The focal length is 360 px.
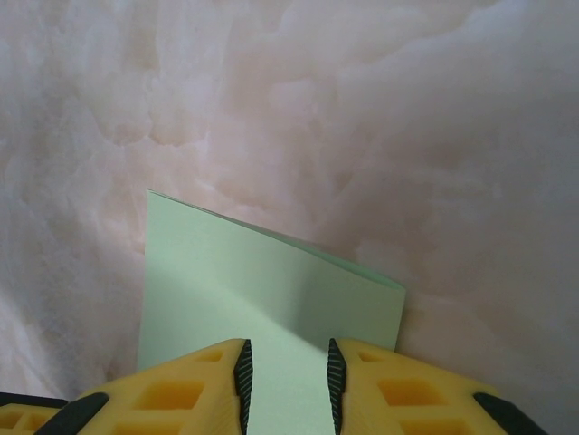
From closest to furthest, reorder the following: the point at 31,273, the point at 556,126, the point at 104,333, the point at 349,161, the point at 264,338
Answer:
the point at 556,126 → the point at 349,161 → the point at 264,338 → the point at 104,333 → the point at 31,273

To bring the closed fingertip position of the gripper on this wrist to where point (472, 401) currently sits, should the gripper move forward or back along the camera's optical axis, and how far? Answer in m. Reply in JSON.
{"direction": "back", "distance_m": 0.032}

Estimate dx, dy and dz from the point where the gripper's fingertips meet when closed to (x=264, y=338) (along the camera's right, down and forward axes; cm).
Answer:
(-0.8, 0.0, 1.5)

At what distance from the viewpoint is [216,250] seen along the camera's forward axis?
11.5cm

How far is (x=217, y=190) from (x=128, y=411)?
0.066 meters

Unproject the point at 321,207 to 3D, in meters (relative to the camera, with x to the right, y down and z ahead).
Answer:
(0.008, -0.004, 0.091)

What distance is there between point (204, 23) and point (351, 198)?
0.069m

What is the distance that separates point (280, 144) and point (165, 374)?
0.200ft

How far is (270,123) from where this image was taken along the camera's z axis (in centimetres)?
9.6

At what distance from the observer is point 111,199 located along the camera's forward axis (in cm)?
14.7

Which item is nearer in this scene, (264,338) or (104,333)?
(264,338)

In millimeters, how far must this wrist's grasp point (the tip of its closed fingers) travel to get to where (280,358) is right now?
14

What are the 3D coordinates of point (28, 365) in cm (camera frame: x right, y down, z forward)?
(-17.2, 9.5, 23.2)

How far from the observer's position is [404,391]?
0.072 meters

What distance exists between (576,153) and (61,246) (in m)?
0.206

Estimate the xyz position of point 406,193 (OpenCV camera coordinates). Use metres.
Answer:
(0.026, -0.006, 0.078)

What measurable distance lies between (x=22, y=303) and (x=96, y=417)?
217 mm

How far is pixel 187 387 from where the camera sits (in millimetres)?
71

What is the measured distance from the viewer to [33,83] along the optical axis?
173 mm

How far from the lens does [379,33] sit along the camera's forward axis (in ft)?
0.251

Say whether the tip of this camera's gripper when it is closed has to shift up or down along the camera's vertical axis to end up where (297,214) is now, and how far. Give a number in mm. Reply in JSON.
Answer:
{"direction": "up", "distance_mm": 37}

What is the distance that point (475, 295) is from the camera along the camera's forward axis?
7.3 cm

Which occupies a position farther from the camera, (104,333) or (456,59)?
(104,333)

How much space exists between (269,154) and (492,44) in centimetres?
5.6

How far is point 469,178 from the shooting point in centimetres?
7.0

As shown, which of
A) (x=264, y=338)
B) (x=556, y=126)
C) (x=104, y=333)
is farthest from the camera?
(x=104, y=333)

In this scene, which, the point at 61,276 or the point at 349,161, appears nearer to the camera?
the point at 349,161
